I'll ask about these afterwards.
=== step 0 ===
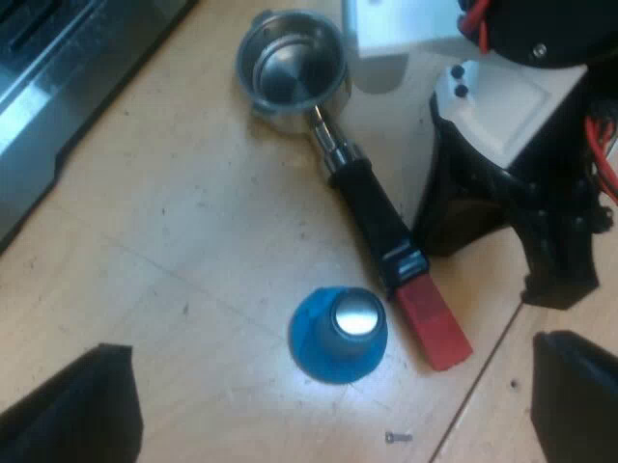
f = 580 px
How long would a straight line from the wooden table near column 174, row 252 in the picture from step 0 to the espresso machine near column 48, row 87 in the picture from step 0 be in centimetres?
~10.0 centimeters
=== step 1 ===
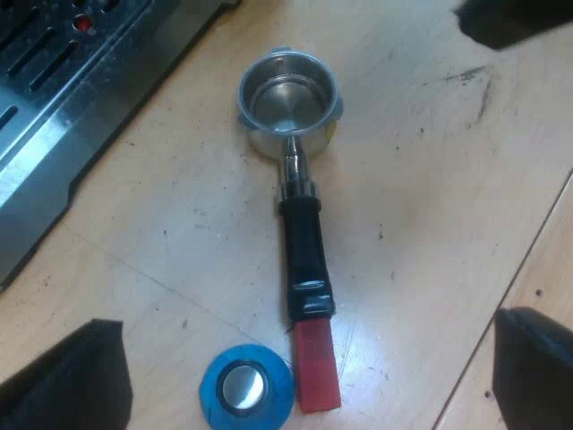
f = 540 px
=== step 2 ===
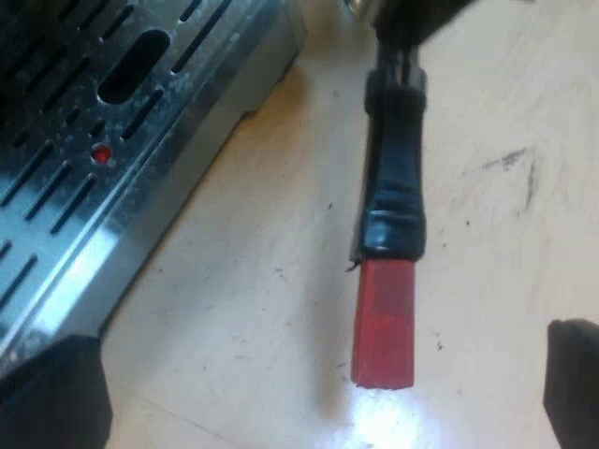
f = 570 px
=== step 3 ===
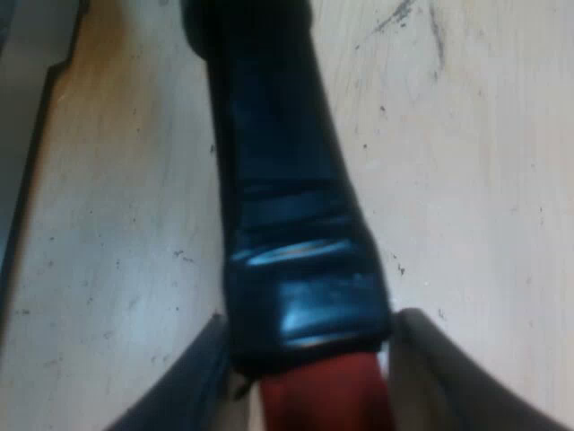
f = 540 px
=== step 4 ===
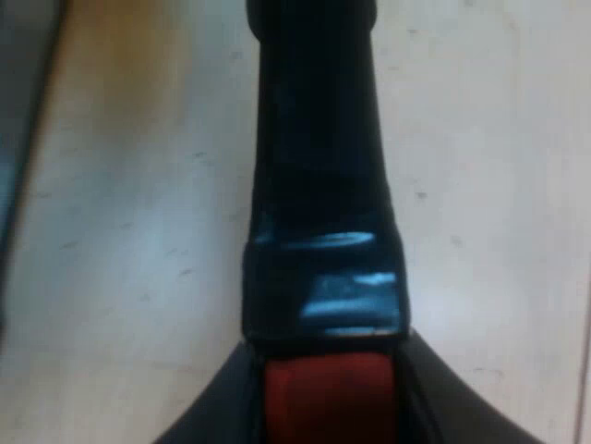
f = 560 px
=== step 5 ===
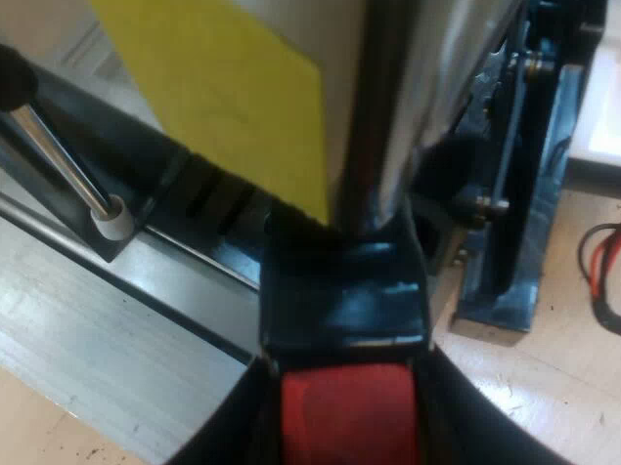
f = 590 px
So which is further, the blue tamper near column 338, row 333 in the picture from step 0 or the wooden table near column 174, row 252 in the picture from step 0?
the wooden table
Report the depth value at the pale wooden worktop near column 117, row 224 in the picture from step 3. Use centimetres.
~25.0 centimeters
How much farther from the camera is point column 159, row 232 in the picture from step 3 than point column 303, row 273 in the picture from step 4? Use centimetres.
16.0 centimeters
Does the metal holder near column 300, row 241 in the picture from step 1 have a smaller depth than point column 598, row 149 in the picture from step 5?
no
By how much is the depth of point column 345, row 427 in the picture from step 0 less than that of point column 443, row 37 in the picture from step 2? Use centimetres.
10.8 centimeters
